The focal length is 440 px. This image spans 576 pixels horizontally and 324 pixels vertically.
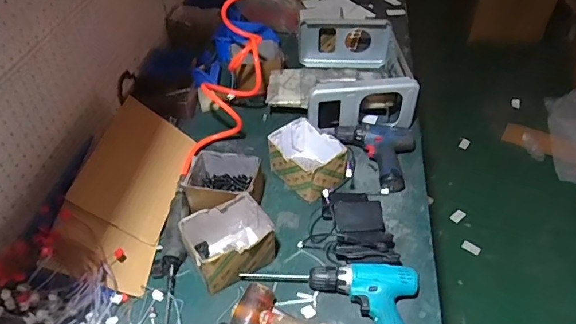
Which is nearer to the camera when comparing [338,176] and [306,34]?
[338,176]

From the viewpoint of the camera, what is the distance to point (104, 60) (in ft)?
3.429

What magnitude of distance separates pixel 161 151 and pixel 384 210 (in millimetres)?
491

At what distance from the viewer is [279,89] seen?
1127 millimetres

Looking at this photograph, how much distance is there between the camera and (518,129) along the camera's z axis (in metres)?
2.296

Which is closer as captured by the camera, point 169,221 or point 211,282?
point 211,282

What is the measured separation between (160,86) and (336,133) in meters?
0.505

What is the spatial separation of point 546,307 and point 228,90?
4.435 feet

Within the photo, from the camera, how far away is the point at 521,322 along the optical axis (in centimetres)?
150.5

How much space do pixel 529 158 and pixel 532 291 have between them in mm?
779

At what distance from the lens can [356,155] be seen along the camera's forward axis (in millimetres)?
1030

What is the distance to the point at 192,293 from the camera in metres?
0.803

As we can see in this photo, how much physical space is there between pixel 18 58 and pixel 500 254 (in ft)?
5.504

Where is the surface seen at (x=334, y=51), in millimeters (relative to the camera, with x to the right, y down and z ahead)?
(142, -337, 1340)

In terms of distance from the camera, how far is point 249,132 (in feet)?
3.705

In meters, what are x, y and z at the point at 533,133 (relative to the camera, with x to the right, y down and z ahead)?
(1.264, -0.147, 2.218)

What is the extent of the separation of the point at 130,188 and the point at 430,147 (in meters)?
1.653

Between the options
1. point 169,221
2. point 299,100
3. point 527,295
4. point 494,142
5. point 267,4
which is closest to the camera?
point 169,221

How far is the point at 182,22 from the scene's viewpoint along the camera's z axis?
132.3 cm

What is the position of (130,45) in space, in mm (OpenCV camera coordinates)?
(-405, -301, 1153)

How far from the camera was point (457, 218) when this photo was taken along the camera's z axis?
182.9 cm

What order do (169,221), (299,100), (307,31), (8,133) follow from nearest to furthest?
(8,133), (169,221), (299,100), (307,31)

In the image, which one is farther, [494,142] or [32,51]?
[494,142]
